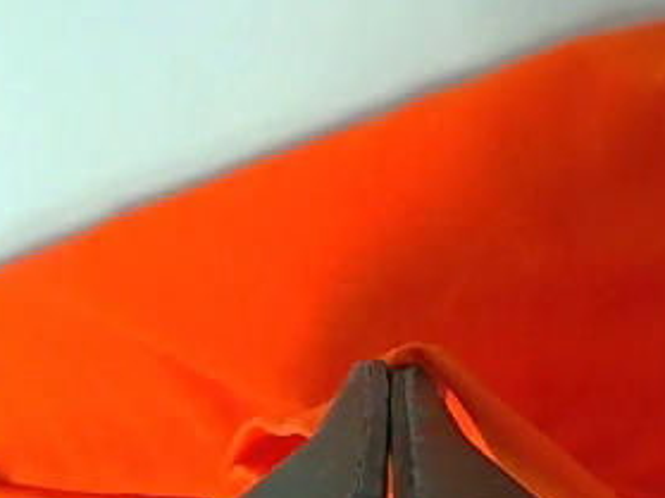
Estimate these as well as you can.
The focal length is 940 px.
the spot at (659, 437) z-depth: 22.2 cm
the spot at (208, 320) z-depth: 32.5 cm
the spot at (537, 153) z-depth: 22.0 cm
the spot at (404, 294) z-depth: 26.2 cm
